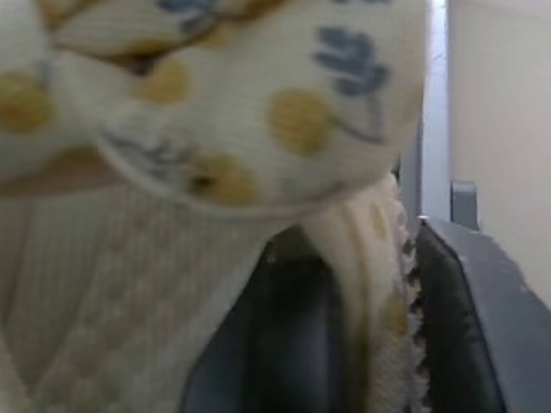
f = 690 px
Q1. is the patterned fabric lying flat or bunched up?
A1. bunched up

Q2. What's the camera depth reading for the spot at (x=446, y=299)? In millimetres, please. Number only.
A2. 74

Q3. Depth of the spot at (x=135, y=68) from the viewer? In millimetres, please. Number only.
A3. 60

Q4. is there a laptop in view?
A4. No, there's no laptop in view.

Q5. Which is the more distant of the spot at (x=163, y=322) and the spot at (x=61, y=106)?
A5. spot at (x=163, y=322)

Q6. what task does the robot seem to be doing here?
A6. handling a piece of fabric

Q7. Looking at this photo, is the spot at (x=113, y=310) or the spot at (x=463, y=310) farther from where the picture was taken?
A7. spot at (x=113, y=310)

